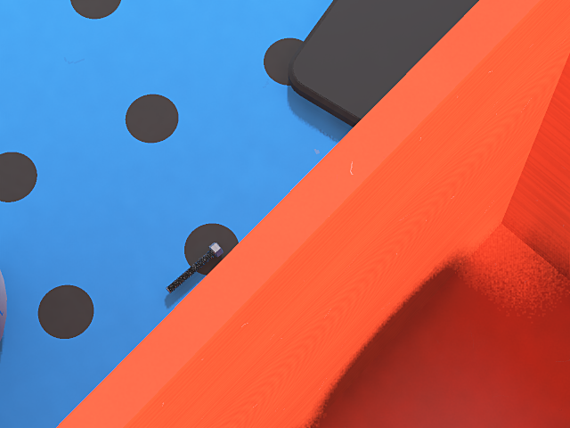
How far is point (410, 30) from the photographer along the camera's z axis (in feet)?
1.83

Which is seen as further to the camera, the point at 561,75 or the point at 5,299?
the point at 5,299

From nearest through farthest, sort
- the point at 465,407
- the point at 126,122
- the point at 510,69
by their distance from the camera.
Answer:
the point at 510,69, the point at 465,407, the point at 126,122

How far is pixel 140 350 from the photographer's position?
0.30m

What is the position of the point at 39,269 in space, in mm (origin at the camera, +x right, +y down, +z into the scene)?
(-92, 21, 534)

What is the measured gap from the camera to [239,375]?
34.7 cm

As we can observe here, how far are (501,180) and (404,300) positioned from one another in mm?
52

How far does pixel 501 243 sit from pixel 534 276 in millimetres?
17

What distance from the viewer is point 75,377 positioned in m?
0.52

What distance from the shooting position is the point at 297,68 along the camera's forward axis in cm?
55.2

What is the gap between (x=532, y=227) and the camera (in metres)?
0.52

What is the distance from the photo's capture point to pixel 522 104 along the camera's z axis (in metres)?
0.40

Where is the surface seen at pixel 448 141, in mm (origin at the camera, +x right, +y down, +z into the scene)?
(40, -18, 352)

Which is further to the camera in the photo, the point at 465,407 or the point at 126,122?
the point at 126,122

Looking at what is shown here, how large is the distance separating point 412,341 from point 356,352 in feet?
0.17

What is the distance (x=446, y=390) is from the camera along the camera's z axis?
1.686 ft

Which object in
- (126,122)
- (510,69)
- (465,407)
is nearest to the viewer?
(510,69)

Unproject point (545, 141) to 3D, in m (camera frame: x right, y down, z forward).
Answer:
(0.083, -0.023, 0.455)

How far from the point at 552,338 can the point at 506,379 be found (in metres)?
0.02

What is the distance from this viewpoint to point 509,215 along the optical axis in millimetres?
523

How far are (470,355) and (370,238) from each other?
17.2 centimetres

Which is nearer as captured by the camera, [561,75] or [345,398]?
[561,75]
